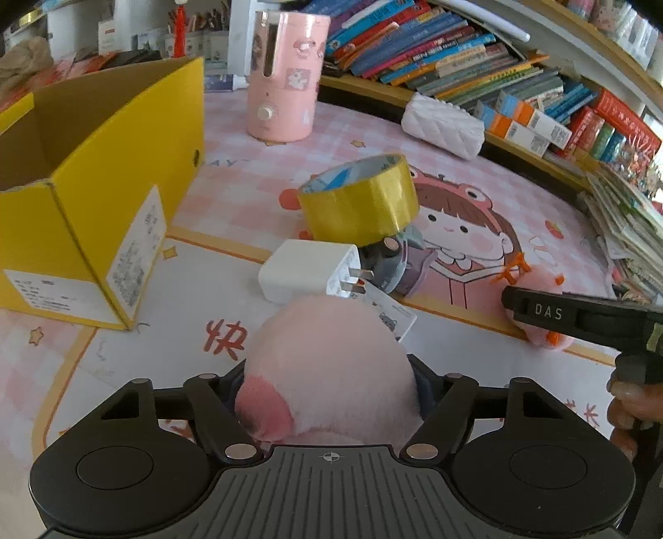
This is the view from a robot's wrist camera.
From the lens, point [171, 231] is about 22.8 cm away.
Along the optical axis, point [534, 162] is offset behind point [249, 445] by 38.1 cm.
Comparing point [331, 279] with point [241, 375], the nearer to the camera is point [241, 375].
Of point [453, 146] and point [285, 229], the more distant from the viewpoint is point [453, 146].
